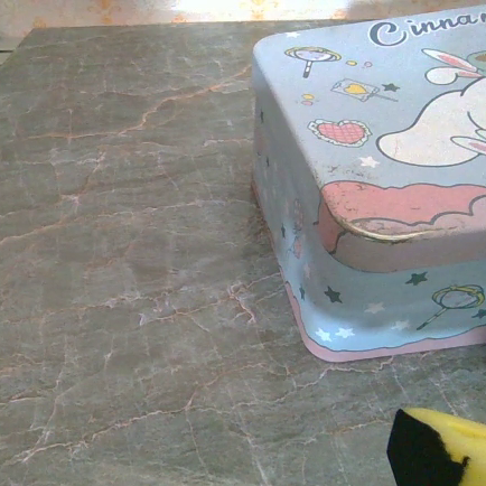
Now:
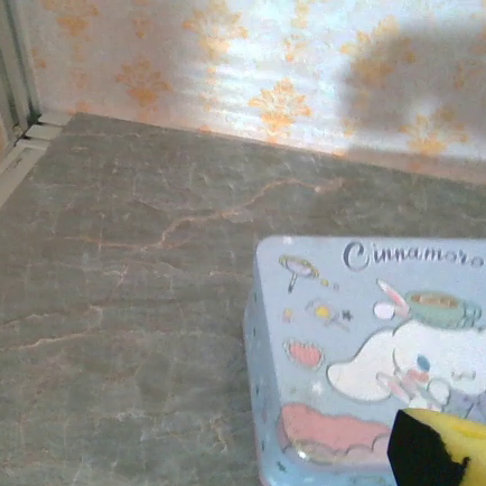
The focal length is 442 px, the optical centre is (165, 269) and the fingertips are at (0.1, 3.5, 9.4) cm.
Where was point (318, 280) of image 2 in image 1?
[342, 62]
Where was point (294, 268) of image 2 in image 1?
[307, 56]
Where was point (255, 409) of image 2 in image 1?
[284, 256]
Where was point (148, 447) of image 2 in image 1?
[150, 330]
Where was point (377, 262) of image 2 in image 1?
[418, 35]
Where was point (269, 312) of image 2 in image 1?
[283, 100]
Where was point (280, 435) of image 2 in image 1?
[325, 229]
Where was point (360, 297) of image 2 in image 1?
[403, 68]
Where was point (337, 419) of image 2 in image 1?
[407, 190]
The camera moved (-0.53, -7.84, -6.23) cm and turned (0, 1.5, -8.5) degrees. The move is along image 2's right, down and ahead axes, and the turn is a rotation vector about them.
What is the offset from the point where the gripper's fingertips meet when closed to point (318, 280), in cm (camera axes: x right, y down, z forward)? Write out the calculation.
Match in image 1: (342, 62)
Lens distortion: small
Corrected for the turn = (342, 62) rotated by (0, -1.5, 8.5) degrees = (357, 92)
Shift in y = 92 - 280 = -188 px
Pixels from centre = 92 - 269 = -177 px
Depth = (focal length * move down - pixels from centre * move ahead) / shift = (442 * (-7.84) - (-177) * (-6.23)) / (-188) = (-3465.28 - 1102.71) / (-188) = -4567.99 / (-188) = 24.3 cm
Right of the camera = (x - centre x) * depth / focal length = (318 - 165) * 24.3 / 442 = 8.4 cm
Down from the camera = (y - centre y) * depth / focal length = (280 - 269) * 24.3 / 442 = 0.6 cm
From the fingertips = (right, down, depth) - fingertips = (8.4, 0.6, 24.3) - (0.1, 3.5, 9.4) = (8.3, -2.9, 14.9) cm
Between the fingers? no
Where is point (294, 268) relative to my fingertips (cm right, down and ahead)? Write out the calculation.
Match in image 1: (307, 56)
Lens distortion: small
Corrected for the turn = (307, 56) rotated by (0, -1.5, 8.5) degrees = (324, 80)
Shift in y = 80 - 268 = -188 px
Pixels from centre = 80 - 269 = -189 px
Depth = (focal length * move down - pixels from centre * move ahead) / shift = (442 * (-7.84) - (-189) * (-6.23)) / (-188) = (-3465.28 - 1177.47) / (-188) = -4642.75 / (-188) = 24.7 cm
Right of the camera = (x - centre x) * depth / focal length = (294 - 165) * 24.7 / 442 = 7.2 cm
Down from the camera = (y - centre y) * depth / focal length = (268 - 269) * 24.7 / 442 = -0.1 cm
From the fingertips = (right, down, depth) - fingertips = (7.2, -0.1, 24.7) - (0.1, 3.5, 9.4) = (7.1, -3.6, 15.3) cm
Between the fingers? no
